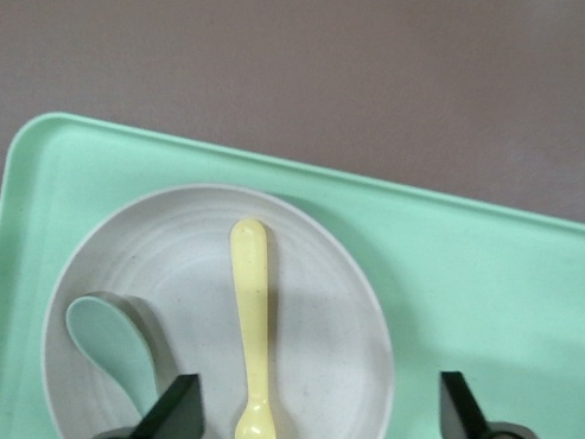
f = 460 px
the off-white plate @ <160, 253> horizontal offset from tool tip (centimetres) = 10.0 left
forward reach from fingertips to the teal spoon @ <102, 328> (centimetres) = 9.5
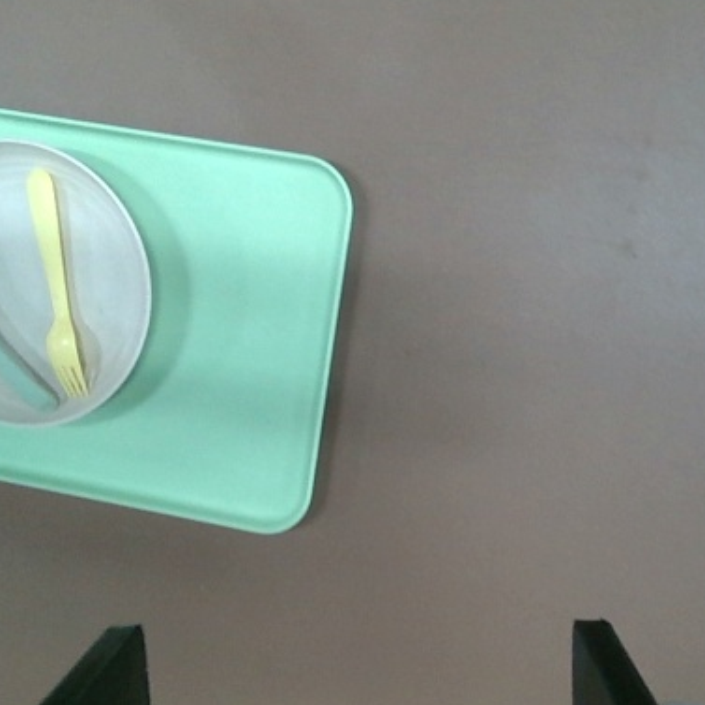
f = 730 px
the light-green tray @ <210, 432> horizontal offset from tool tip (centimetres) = 12.8 left
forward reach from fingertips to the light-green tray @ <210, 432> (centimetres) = 35.8
